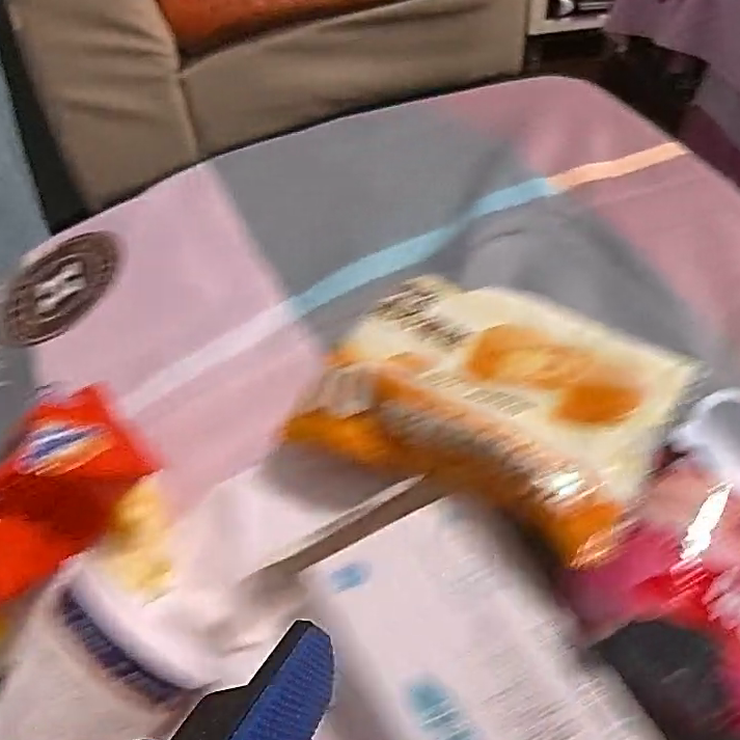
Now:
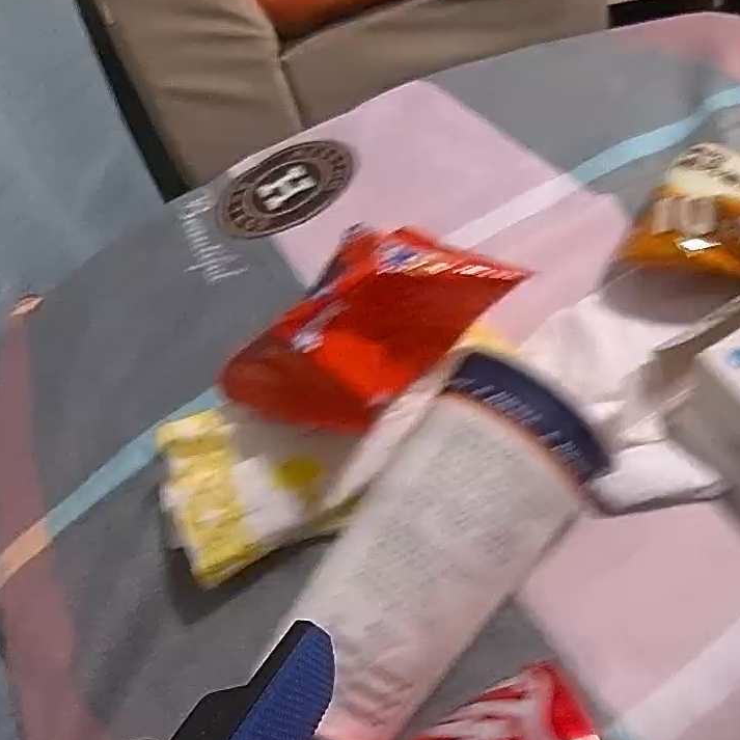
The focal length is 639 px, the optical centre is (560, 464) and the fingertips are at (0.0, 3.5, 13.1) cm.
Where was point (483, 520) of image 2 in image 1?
[70, 730]
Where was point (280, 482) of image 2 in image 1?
out of view
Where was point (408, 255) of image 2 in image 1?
[56, 445]
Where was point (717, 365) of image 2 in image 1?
[323, 584]
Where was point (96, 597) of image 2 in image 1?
out of view
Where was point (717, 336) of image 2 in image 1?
[338, 545]
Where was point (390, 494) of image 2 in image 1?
[7, 693]
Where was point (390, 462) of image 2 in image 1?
[15, 660]
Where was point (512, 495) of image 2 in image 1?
[89, 713]
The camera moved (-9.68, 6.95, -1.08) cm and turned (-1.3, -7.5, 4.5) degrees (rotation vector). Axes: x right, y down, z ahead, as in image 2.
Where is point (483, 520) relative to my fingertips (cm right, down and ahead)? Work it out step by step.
In image 1: (70, 730)
Lens distortion: too large to triangulate
Depth ≈ 15.8 cm
Right of the camera = (x - centre x) · depth / focal length = (483 - 560) · 15.8 / 639 = -1.9 cm
Down from the camera = (y - centre y) · depth / focal length = (520 - 464) · 15.8 / 639 = 1.4 cm
From the fingertips = (right, down, depth) - fingertips = (-1.9, 1.4, 15.8) - (0.0, 3.5, 13.1) = (-1.9, -2.1, 2.7) cm
If I closed now, would that point be between the fingertips? no
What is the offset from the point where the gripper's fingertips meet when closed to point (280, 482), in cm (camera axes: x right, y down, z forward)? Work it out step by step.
In image 1: out of view, so can't triangulate
Depth ≈ 19.0 cm
Right of the camera ≈ -8.9 cm
Down from the camera ≈ 0.6 cm
From the fingertips = (right, down, depth) - fingertips = (-8.9, 0.6, 19.0) - (0.0, 3.5, 13.1) = (-8.9, -2.9, 5.9) cm
If I closed now, would that point be between the fingertips? no
